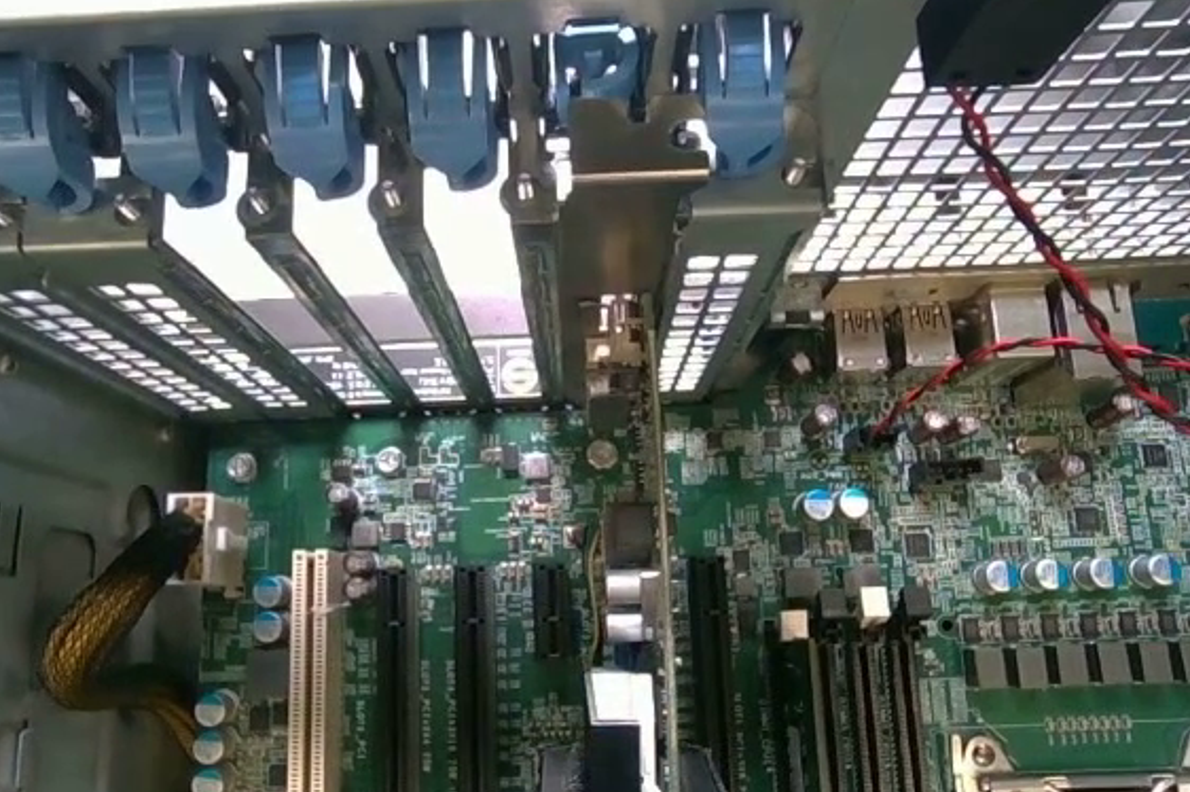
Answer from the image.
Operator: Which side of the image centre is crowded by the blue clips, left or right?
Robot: left
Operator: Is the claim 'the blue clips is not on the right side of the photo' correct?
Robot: yes
